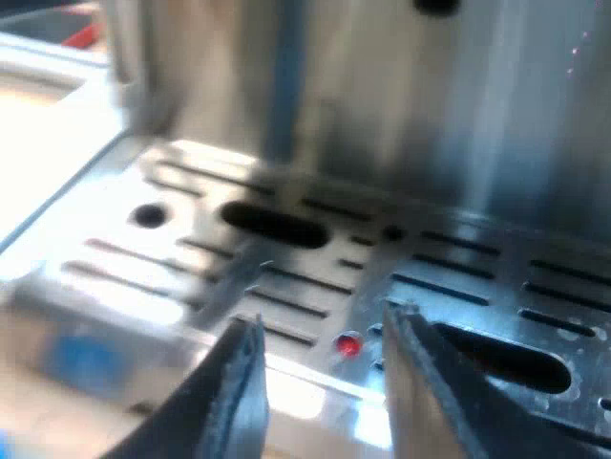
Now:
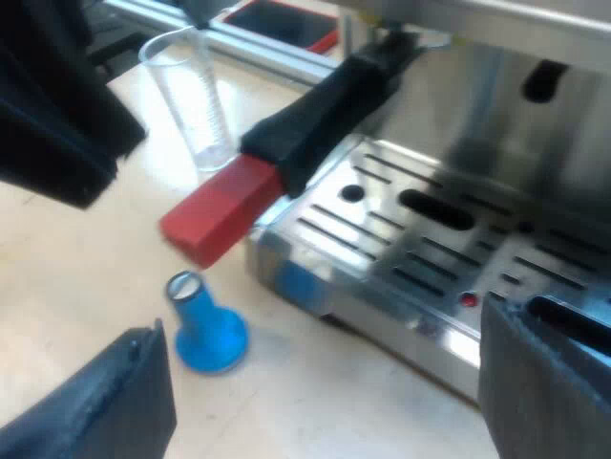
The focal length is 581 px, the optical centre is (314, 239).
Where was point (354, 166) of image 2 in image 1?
[146, 179]
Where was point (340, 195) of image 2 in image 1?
[131, 220]
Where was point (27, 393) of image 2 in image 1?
out of view
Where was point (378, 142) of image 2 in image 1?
[175, 144]
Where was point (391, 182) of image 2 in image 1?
[203, 194]
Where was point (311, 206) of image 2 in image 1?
[87, 242]
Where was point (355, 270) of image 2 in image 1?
[170, 327]
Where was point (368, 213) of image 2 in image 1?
[178, 242]
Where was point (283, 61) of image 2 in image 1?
[23, 56]
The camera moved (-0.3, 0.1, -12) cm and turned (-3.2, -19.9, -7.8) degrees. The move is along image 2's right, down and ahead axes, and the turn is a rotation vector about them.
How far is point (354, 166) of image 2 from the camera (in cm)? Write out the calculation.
In image 1: (146, 179)
Lens distortion: small
With the camera's turn undone = (146, 179) rotated by (3.2, 19.9, 7.8) degrees = (363, 140)
Shift in y = 140 − 166 = -26 px
Pixels from centre = 140 − 239 = -99 px
Depth = (focal length × move down − pixels from centre × move ahead) / shift = (581 × 0.1 − (-99) × (-12)) / (-26) = (58.1 − 1188) / (-26) = -1129.9 / (-26) = 43.5 cm
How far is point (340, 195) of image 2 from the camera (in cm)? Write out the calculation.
In image 1: (131, 220)
Lens distortion: small
With the camera's turn undone = (131, 220) rotated by (3.2, 19.9, 7.8) degrees = (344, 179)
Shift in y = 179 − 195 = -16 px
Pixels from centre = 179 − 239 = -60 px
Depth = (focal length × move down − pixels from centre × move ahead) / shift = (581 × 0.1 − (-60) × (-12)) / (-16) = (58.1 − 720) / (-16) = -661.9 / (-16) = 41.4 cm
